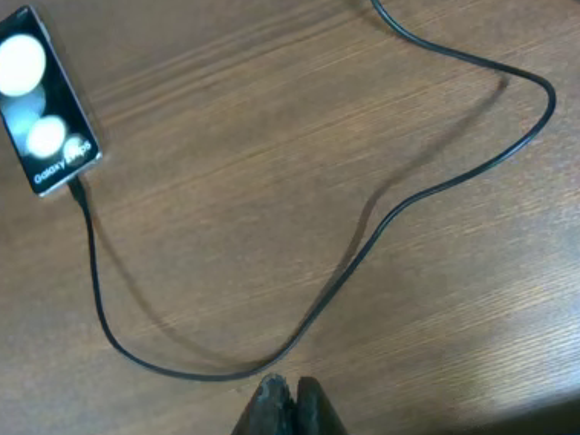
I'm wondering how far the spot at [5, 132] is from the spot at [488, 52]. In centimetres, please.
40.9 cm
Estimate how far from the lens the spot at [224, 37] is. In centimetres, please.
40.3 cm
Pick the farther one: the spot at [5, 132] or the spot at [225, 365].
the spot at [5, 132]
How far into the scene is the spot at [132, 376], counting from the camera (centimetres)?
38.8 cm
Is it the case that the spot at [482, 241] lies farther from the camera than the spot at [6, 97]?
no
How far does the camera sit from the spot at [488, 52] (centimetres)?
35.4 cm
